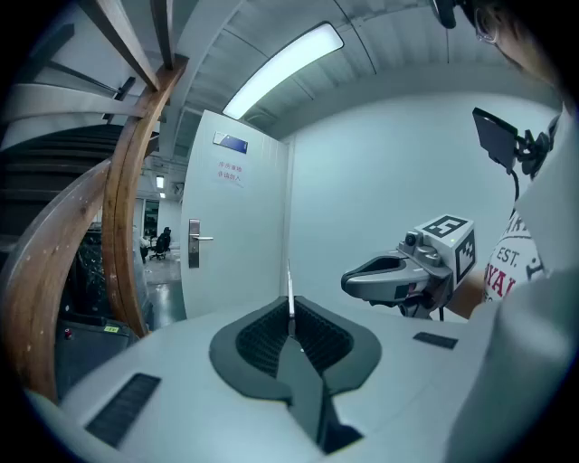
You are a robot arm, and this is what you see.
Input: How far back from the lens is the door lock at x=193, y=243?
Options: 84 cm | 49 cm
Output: 84 cm
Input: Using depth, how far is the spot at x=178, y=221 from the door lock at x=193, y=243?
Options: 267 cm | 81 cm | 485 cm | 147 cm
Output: 485 cm
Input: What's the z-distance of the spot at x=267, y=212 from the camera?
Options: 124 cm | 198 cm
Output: 124 cm
